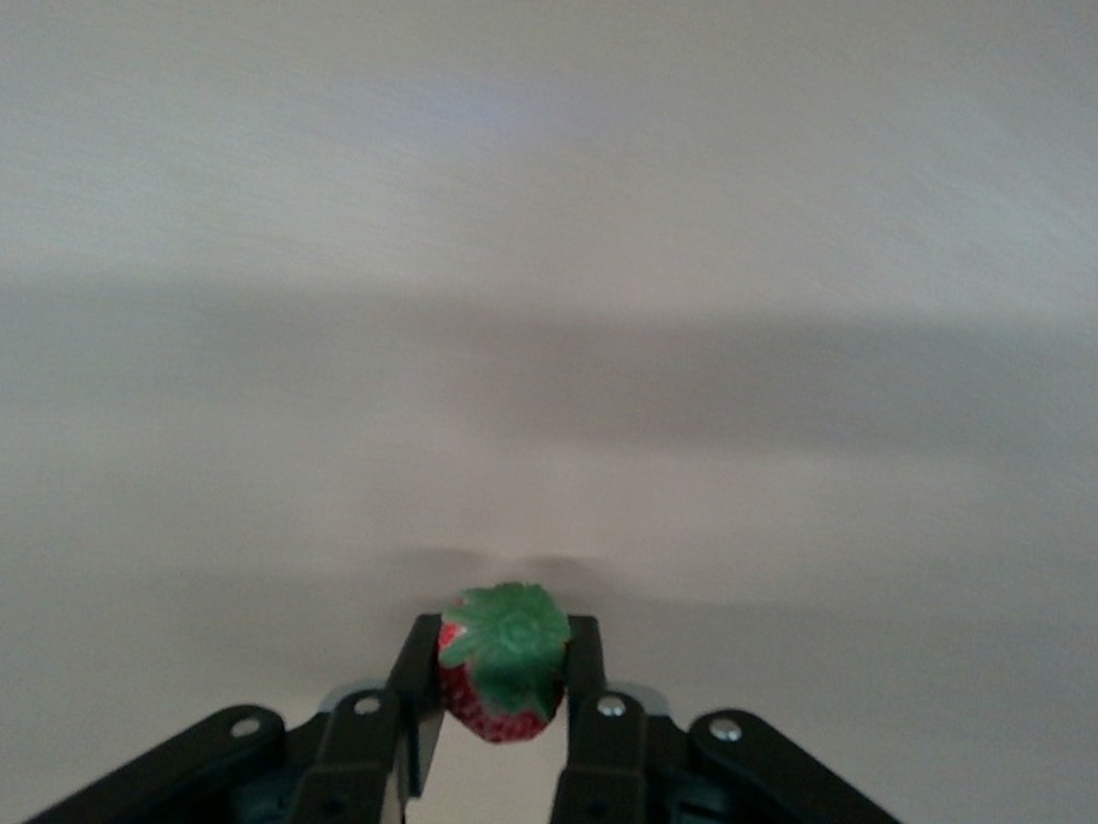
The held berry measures 2.7 centimeters across.
